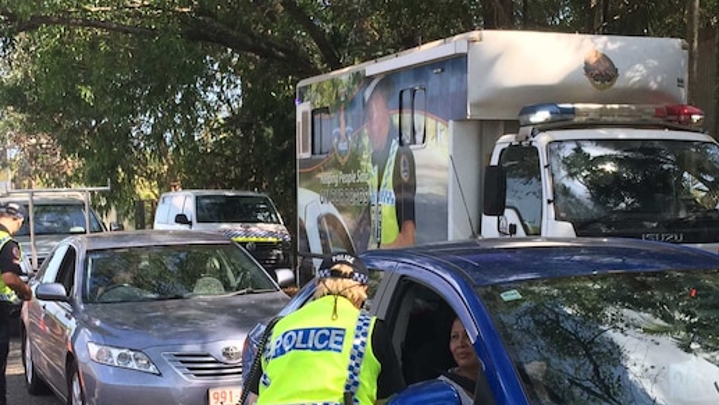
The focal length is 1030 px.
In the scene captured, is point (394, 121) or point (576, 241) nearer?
point (576, 241)

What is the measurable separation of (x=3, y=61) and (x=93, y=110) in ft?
10.6

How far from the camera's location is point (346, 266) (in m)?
3.61

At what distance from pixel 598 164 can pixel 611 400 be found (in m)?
6.07

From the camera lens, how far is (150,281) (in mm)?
8200

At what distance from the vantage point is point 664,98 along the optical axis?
10196 millimetres

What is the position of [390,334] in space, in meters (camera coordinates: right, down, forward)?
(0.12, 0.50, 3.93)

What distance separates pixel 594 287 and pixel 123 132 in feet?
53.6

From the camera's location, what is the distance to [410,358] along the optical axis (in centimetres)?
408

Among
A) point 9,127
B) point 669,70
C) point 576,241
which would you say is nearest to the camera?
point 576,241

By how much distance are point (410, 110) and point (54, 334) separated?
4439 mm

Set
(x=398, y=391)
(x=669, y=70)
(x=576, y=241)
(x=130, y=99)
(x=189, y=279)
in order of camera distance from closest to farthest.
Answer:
1. (x=398, y=391)
2. (x=576, y=241)
3. (x=189, y=279)
4. (x=669, y=70)
5. (x=130, y=99)

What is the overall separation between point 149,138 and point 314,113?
698 centimetres

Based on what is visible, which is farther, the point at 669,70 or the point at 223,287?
the point at 669,70

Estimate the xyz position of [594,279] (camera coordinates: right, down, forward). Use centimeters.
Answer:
(85, 28, 373)

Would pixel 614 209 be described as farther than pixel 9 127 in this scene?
No

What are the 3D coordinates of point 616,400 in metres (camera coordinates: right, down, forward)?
(0.80, 0.61, 3.21)

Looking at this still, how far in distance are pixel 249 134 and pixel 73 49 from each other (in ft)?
16.0

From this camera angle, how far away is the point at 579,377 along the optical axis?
329 cm

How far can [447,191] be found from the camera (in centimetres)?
1001

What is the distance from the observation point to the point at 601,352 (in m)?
3.40

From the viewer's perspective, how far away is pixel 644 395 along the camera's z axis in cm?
324

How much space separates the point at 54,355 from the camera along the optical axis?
26.2ft
